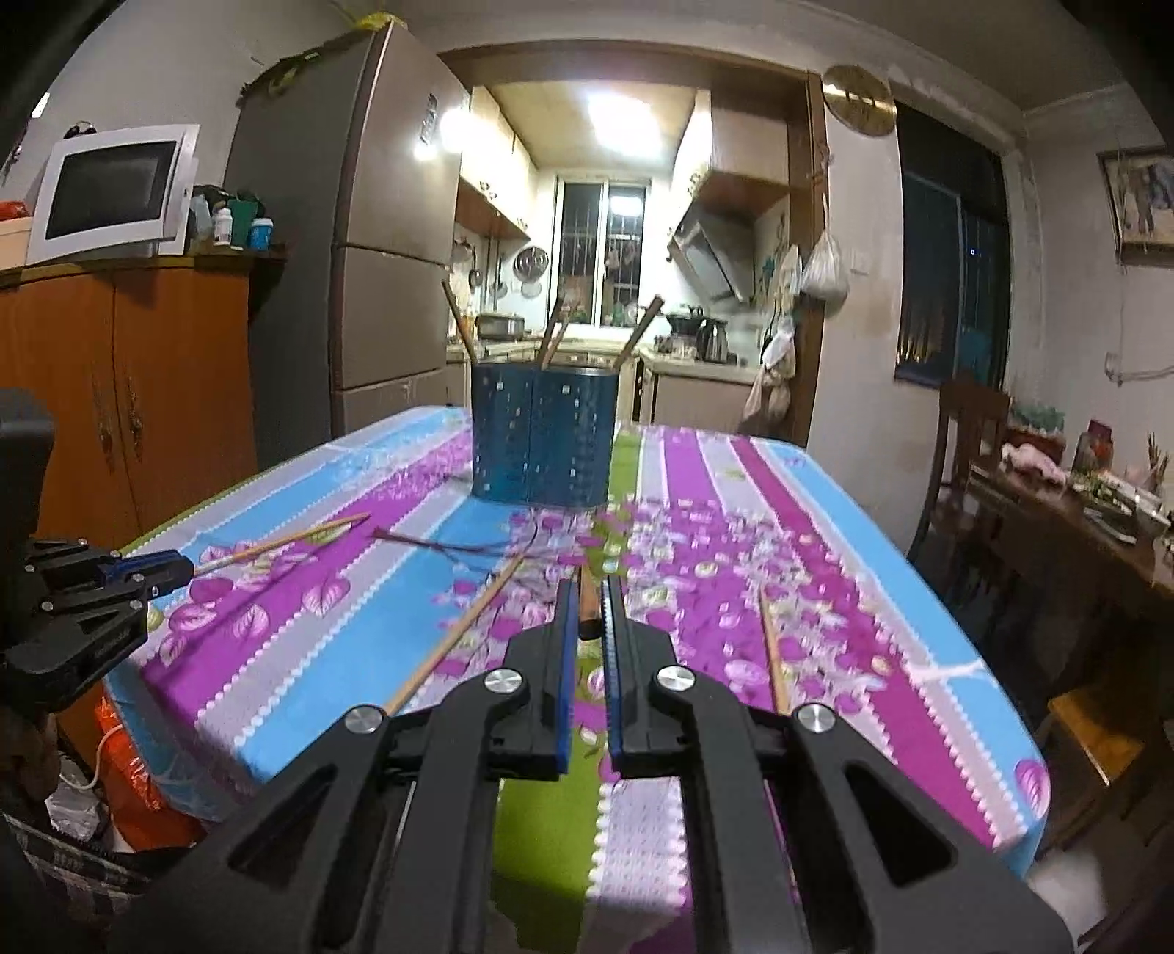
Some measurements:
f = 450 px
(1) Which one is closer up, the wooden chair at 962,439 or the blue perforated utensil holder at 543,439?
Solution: the blue perforated utensil holder
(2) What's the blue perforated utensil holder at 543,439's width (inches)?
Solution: approximately 5.7 inches
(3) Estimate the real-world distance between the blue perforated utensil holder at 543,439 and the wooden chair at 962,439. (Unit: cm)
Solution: approximately 193.6 centimetres
